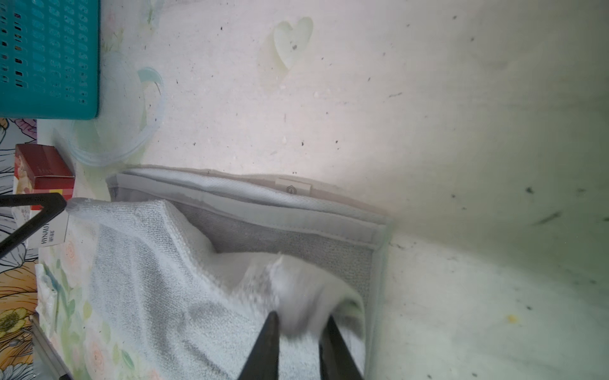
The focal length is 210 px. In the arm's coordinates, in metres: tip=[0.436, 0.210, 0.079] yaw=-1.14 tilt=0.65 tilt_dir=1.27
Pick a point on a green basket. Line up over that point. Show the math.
Green basket: pixel (49, 30)
Where the gripper would land: (296, 323)
Error right in the image ≈ -0.327 m
Error up in the image ≈ 0.226 m
Image right, in the arm's axes = (cos(yaw), sin(yaw)) = (cos(-1.14), sin(-1.14)) = (0.418, -0.909)
Image up, in the arm's axes = (-sin(yaw), cos(yaw)) = (0.909, 0.418)
Move = error right × image right + error up × image up = -0.327 × (0.418, -0.909) + 0.226 × (0.909, 0.418) = (0.069, 0.392) m
New position = tip + move = (0.436, 0.210) + (0.069, 0.392) = (0.505, 0.602) m
Distance to move = √(0.069² + 0.392²) = 0.398 m
Lined up before the move (within 0.02 m)? 0.398 ≥ 0.02, so no
